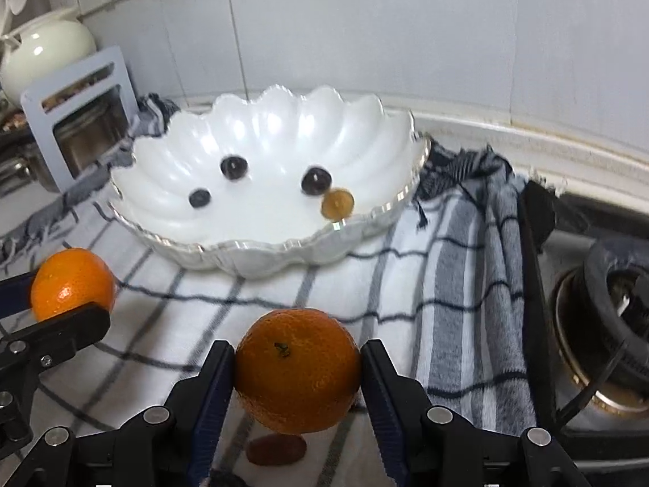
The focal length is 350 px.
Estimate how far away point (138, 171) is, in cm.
31.5
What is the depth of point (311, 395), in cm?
10.2
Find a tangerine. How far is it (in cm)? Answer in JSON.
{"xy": [296, 359], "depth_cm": 10.6}
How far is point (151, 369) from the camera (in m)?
0.218
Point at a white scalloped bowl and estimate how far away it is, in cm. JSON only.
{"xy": [258, 223], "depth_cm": 31.1}
